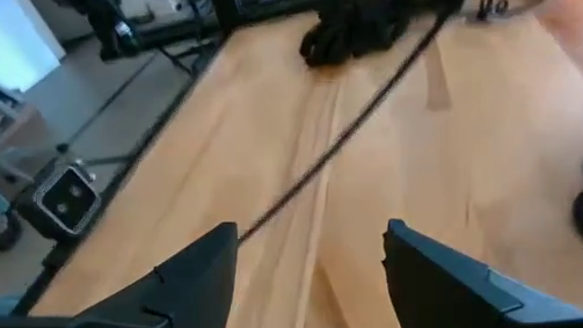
I need to know: is the spot at column 514, row 224 over 10 centimeters from the camera?
A: Yes
B: No
A
For this image, is the strip near column 344, row 132 less than 10 centimeters away from the camera?
A: No
B: Yes
A
Is the distance from the camera to the spot at column 234, row 259 smaller than the distance from the camera to the spot at column 548, row 92?
A: Yes
B: No
A
